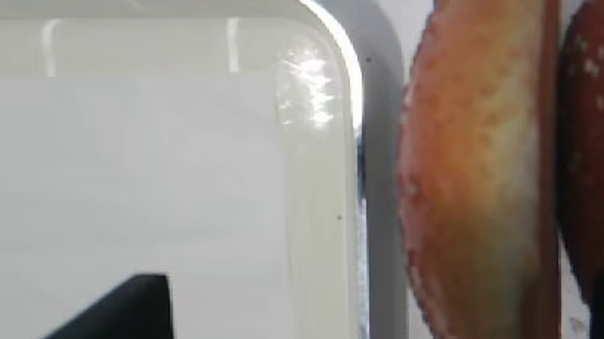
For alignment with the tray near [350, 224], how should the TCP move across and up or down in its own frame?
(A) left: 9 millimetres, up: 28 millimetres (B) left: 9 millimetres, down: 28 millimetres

B

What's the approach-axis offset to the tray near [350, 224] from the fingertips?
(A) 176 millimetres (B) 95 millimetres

B

